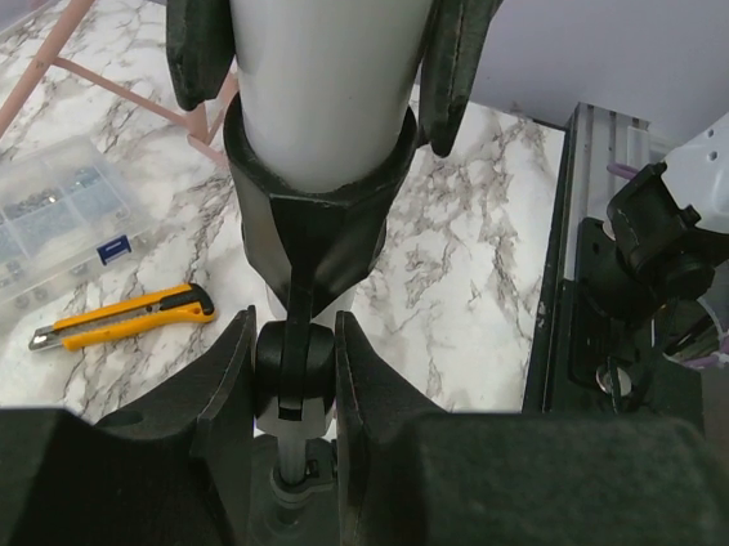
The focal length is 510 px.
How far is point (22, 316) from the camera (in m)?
0.420
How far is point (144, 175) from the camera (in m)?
0.525
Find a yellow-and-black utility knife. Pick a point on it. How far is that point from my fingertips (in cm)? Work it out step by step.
Where the fingertips would meet: pixel (298, 324), depth ≈ 14.9 cm
Yellow-and-black utility knife: pixel (183, 304), depth ≈ 42.3 cm
Forward = object depth - fingertip depth = 42.3 - 14.9 = 27.4 cm
Right of the fingertips ≈ -10.9 cm
Down from the fingertips ≈ 1.9 cm
Total distance = √(forward² + right² + down²) = √(27.4² + (-10.9)² + 1.9²) = 29.5 cm
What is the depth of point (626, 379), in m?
0.430
